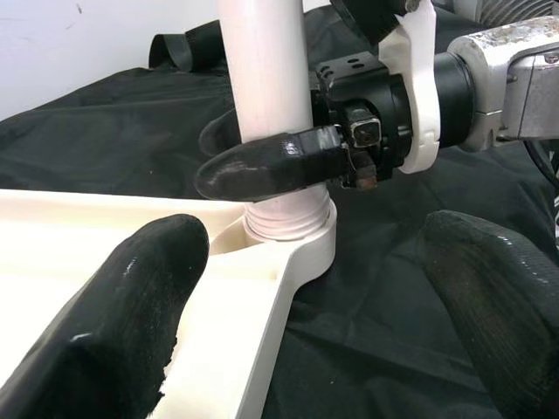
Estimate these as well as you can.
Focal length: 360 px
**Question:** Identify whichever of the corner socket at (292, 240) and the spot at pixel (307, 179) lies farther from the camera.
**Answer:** corner socket at (292, 240)

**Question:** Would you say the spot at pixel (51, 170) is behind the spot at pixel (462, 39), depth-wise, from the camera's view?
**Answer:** yes

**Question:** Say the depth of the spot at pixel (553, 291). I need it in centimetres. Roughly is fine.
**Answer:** 6

